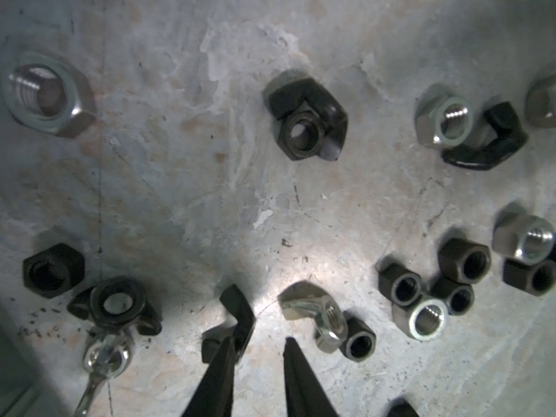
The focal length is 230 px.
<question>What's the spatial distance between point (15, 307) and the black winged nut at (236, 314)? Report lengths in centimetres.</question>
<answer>9.7 cm</answer>
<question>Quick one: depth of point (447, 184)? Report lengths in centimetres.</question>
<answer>13.3 cm</answer>
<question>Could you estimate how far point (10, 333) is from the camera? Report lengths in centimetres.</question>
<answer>9.2 cm</answer>
